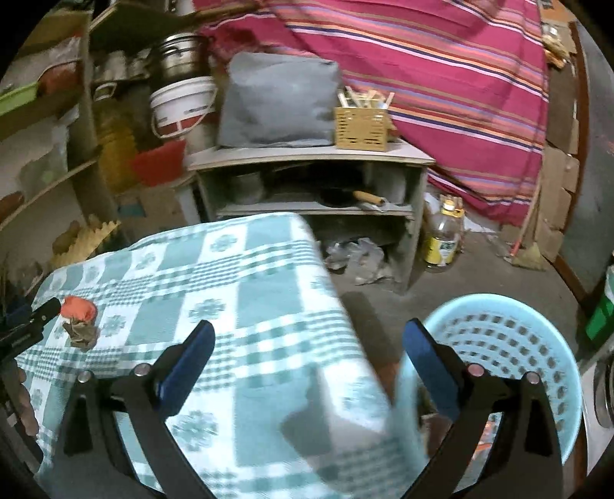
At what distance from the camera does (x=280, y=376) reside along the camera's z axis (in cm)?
19.8

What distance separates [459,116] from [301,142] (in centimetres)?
74.8

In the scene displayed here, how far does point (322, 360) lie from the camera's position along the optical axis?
20.7 cm

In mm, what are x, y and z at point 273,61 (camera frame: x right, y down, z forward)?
(-113, -625, 582)

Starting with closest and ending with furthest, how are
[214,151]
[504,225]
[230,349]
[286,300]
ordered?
[230,349] → [286,300] → [214,151] → [504,225]

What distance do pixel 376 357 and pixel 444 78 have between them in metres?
1.162

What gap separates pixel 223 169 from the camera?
813 mm

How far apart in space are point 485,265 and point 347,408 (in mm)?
1249

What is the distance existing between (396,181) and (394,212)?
0.348 ft

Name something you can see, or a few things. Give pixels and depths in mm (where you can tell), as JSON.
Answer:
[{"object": "light blue perforated basket", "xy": [510, 345]}, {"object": "broom", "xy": [530, 246]}, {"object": "oil bottle", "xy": [443, 237], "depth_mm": 917}, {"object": "wrapper", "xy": [78, 306]}, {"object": "ball", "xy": [80, 331]}]

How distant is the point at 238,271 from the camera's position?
331 millimetres

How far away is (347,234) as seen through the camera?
97.1 cm

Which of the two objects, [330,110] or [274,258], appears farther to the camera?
[330,110]

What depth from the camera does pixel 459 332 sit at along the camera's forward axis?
0.803ft

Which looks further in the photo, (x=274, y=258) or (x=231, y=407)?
(x=274, y=258)

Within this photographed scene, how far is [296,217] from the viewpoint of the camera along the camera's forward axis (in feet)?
1.466

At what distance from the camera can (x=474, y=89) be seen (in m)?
0.675

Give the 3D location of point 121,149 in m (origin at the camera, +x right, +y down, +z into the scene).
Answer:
(-0.763, -0.420, 0.670)
